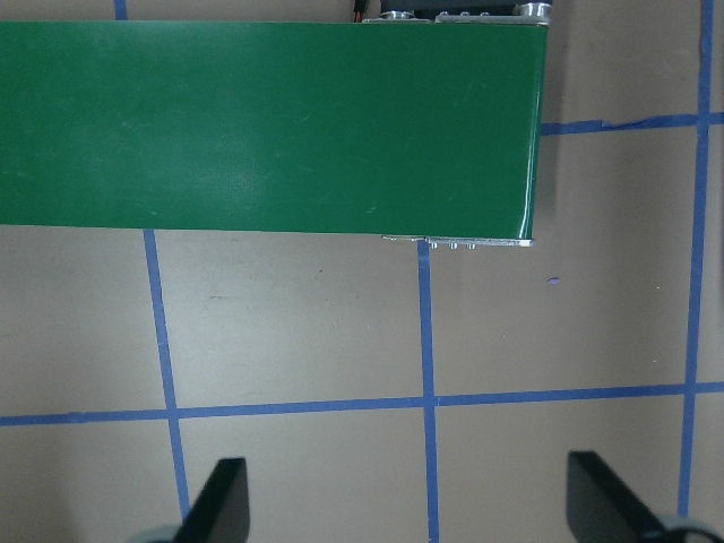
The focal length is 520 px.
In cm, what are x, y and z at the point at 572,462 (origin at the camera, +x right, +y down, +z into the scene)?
(5.5, 5.2, 14.1)

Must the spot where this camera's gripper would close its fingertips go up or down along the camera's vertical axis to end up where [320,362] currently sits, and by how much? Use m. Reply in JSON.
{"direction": "down", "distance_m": 0.029}

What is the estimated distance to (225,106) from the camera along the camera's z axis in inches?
15.01

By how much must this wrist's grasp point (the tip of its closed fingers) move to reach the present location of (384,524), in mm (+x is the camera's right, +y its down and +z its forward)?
(4, 195, 360)

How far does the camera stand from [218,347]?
48.9 cm

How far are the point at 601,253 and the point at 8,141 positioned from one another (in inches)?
19.23

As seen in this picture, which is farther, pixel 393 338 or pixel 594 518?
pixel 393 338

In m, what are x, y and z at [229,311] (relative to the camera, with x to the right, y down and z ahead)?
(-0.129, 0.040, 0.482)

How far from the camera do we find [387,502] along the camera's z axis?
515 millimetres

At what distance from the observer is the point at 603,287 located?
0.47 m

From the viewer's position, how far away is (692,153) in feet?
1.46

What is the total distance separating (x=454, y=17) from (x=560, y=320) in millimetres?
275

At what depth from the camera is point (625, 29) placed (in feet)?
1.41

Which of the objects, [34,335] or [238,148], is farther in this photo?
[34,335]

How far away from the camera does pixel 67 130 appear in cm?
38.6

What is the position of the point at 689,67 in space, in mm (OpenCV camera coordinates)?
(267, -168, 433)

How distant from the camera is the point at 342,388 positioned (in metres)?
0.49

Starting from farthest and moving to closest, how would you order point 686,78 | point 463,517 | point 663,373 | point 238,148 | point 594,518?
point 463,517 → point 663,373 → point 686,78 → point 238,148 → point 594,518

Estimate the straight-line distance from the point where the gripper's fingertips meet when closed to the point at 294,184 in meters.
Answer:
0.27

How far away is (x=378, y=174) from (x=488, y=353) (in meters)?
0.21

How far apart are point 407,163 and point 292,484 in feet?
1.10

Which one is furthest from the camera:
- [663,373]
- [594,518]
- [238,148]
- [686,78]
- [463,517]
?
[463,517]

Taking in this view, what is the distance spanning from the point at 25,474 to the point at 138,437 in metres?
0.13

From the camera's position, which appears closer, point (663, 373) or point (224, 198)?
point (224, 198)

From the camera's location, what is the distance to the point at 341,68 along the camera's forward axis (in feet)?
1.23

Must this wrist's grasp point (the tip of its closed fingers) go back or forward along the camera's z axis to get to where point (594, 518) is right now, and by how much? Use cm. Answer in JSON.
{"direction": "back", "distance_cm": 3.2}

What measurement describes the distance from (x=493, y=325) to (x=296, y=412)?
20.3 centimetres
